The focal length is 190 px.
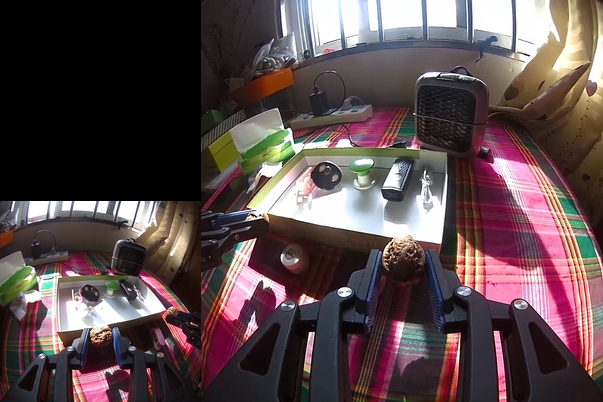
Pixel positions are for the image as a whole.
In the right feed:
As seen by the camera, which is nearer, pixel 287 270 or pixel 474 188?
pixel 287 270

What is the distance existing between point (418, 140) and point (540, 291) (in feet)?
0.924

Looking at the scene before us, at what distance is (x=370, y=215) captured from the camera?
218 mm

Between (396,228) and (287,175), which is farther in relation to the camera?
(287,175)

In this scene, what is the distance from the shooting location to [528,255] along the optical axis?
0.541 feet

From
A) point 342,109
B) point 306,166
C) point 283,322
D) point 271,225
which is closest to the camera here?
point 283,322

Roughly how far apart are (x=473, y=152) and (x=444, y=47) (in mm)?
416

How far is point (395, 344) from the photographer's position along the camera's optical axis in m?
0.119

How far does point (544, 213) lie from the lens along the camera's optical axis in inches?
8.07

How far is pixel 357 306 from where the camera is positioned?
72 mm

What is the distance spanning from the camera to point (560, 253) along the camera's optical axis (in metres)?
0.158

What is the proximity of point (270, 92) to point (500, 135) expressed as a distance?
2.342ft

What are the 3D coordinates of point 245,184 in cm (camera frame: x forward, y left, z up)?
(30.1, 33.1, 3.9)

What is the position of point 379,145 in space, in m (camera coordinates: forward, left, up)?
(0.348, 0.042, 0.106)

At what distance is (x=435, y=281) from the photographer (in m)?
0.087

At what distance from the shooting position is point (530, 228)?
190mm

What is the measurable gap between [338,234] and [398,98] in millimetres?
539
